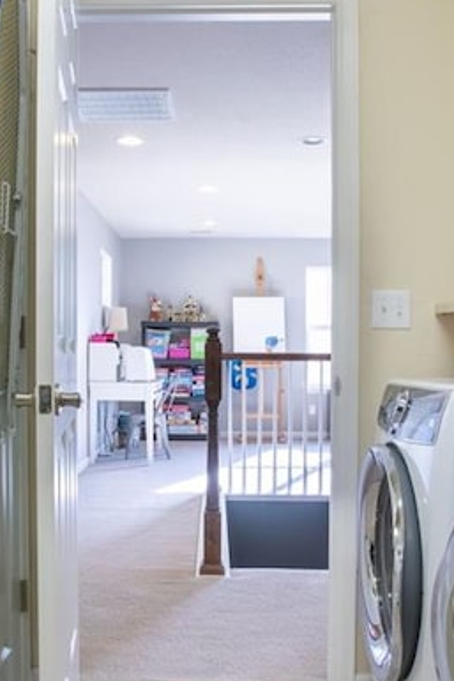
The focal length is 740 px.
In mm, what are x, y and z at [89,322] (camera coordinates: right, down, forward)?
(-1355, -168, 7175)

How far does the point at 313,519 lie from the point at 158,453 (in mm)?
3308

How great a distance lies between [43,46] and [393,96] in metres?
1.14

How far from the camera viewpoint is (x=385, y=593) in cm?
177

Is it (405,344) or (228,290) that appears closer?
(405,344)

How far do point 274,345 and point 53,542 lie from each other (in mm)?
7991

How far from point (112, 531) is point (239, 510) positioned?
78cm

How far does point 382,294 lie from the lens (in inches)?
85.4

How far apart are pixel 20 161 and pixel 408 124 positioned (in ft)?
3.63

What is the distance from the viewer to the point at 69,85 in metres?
1.78

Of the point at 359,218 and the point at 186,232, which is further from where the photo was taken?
the point at 186,232

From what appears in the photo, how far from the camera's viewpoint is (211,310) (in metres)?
9.44

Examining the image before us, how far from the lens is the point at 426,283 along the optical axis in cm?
218

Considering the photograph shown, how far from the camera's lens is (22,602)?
2.02 metres

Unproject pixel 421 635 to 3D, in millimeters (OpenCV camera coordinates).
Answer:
(404, 620, 1566)

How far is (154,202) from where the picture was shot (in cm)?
712

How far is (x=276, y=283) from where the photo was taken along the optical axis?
31.2 ft

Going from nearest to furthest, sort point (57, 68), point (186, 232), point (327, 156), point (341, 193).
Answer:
point (57, 68) → point (341, 193) → point (327, 156) → point (186, 232)

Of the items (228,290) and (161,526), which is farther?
(228,290)

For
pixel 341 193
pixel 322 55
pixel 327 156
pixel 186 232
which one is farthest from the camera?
pixel 186 232

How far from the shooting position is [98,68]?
12.1 feet

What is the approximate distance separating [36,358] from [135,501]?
3.69 meters

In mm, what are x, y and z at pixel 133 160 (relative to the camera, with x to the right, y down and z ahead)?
(-707, -1338, 5517)
